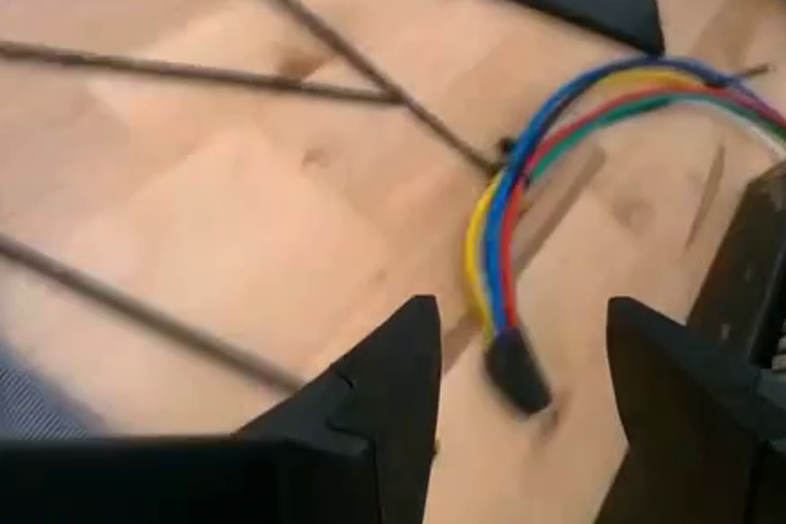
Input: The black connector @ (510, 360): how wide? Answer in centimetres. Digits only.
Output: 1.9
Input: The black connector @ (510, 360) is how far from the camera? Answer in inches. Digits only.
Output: 9.7
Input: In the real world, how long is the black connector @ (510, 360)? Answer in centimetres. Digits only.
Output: 3.6
